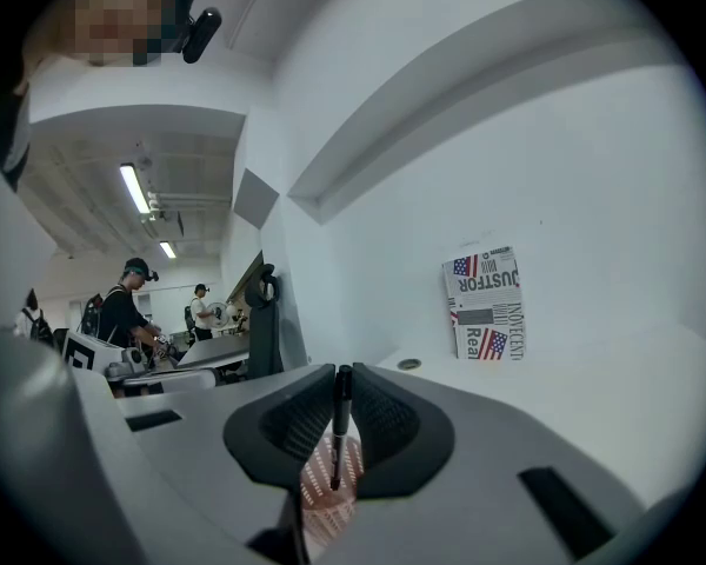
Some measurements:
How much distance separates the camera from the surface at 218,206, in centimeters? 260.8 cm.
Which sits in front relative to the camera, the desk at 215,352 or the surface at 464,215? The surface at 464,215.
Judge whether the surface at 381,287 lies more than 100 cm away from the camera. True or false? False.
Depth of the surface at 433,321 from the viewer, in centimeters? 49.1 cm.
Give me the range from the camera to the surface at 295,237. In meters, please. 0.748 m.
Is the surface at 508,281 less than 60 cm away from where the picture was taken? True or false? True.
